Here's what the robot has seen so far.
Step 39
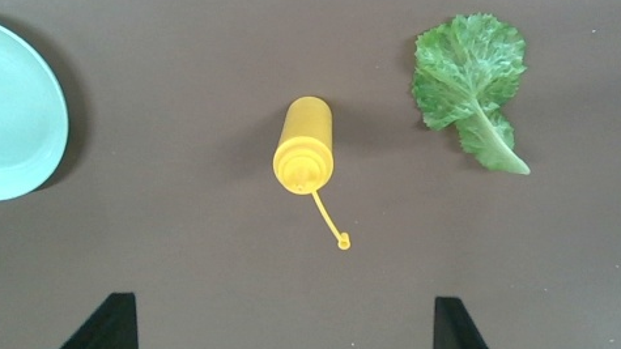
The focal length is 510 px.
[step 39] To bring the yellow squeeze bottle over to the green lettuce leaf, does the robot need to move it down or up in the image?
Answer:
Up.
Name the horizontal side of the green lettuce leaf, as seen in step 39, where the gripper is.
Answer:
Left.
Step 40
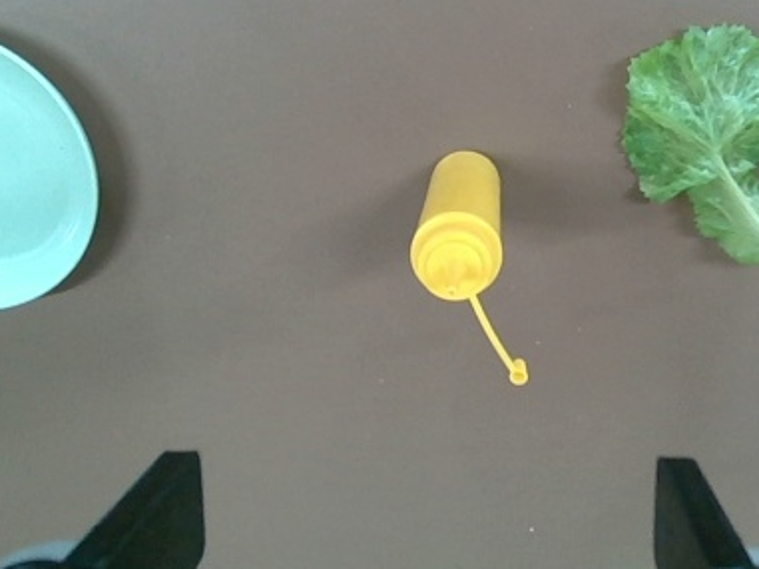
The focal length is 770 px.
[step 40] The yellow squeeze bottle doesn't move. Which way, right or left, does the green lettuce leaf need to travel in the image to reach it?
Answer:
Left.
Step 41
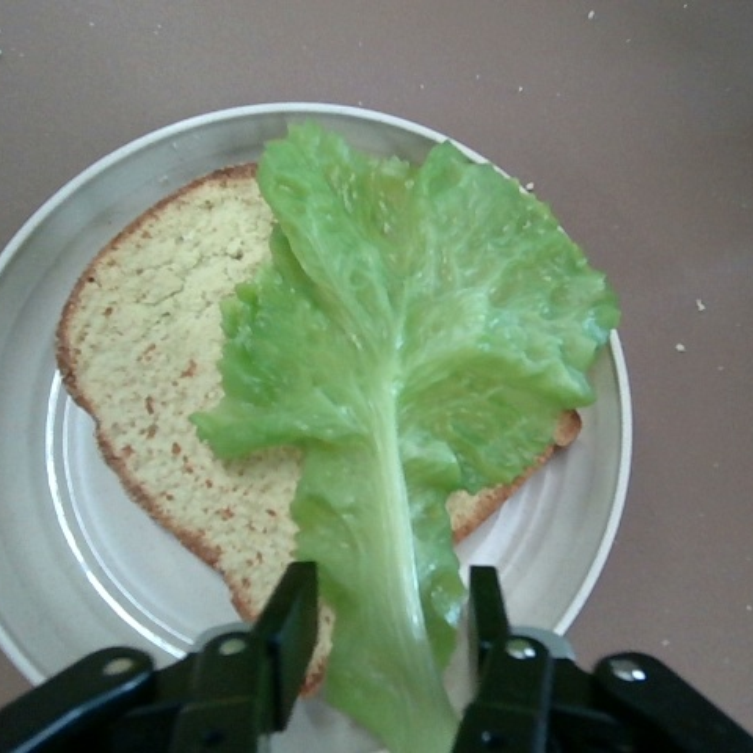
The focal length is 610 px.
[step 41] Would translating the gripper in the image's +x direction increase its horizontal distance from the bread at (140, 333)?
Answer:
Yes.
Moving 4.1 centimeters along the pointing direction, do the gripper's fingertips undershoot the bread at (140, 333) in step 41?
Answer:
No.
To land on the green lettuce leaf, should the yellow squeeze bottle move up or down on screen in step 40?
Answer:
Up.
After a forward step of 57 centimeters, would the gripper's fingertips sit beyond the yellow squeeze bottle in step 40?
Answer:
Yes.
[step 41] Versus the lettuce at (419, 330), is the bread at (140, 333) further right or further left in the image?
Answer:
Left.
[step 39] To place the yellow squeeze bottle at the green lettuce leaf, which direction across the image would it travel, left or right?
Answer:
Right.
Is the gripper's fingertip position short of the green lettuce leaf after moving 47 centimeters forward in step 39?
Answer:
No.
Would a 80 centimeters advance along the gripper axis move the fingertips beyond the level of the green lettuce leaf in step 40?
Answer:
Yes.
